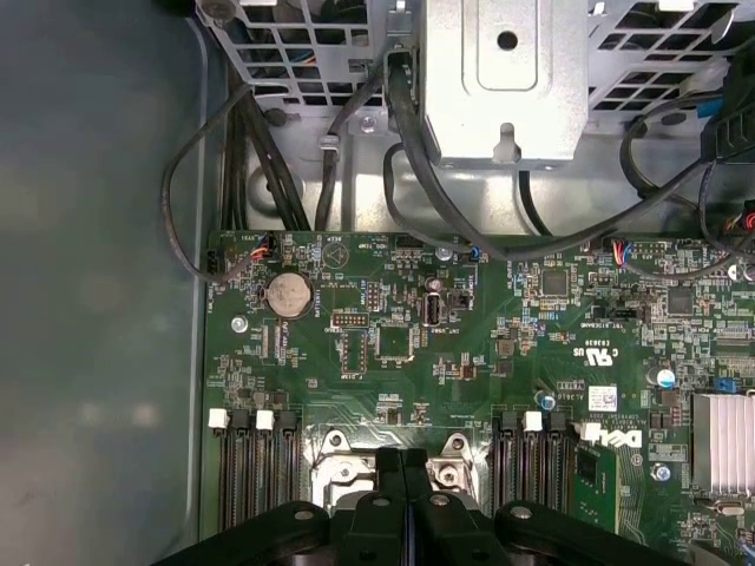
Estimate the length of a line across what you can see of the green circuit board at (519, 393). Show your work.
Actual span: about 22.5 cm
Endpoints: (205, 381), (691, 401)
Span in pixels = sqrt((691 - 205)^2 + (401 - 381)^2) = 486 px
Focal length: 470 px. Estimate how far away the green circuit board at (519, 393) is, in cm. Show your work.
Depth = focal length * actual span / span in pixels = 470 * 22.5 / 486 = 21.8 cm
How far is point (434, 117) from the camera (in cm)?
13.8
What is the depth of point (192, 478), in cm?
21.0
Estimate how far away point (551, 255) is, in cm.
21.1
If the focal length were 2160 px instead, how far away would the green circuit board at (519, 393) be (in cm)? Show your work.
Depth = focal length * actual span / span in pixels = 2160 * 22.5 / 486 = 100.0 cm
